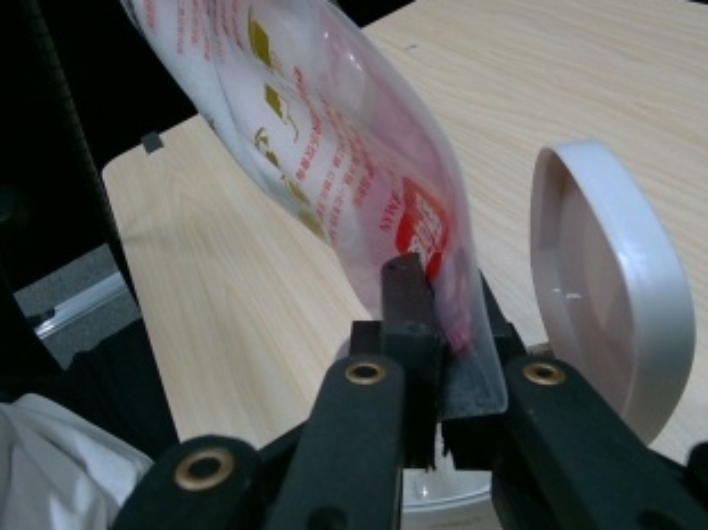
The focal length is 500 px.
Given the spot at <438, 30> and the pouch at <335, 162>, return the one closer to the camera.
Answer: The pouch at <335, 162>
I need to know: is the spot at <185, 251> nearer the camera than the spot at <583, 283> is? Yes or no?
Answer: No
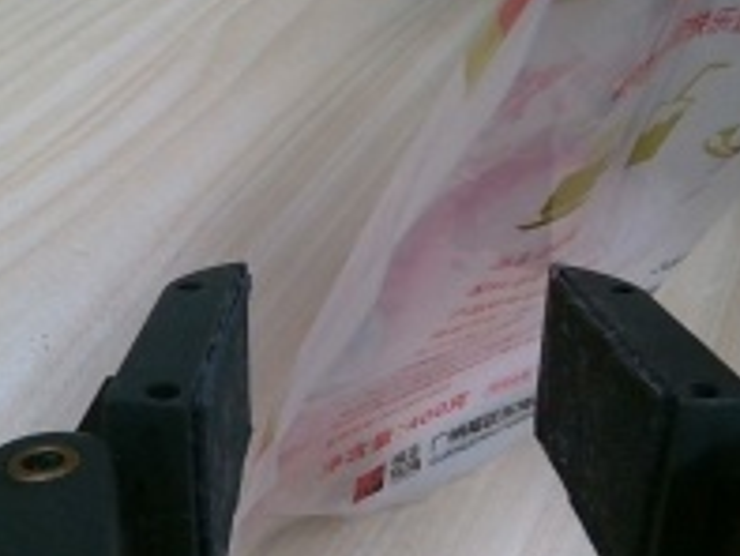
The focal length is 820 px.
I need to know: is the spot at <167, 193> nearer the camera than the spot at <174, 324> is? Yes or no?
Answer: No
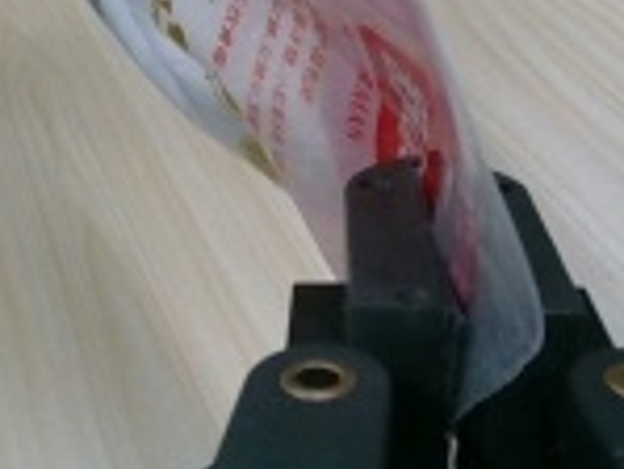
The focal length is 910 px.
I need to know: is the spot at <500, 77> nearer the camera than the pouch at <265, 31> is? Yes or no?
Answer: No
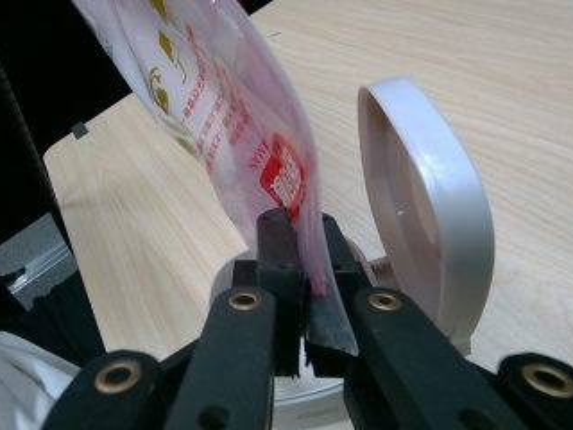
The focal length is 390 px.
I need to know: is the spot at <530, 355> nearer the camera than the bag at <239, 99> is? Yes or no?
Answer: Yes
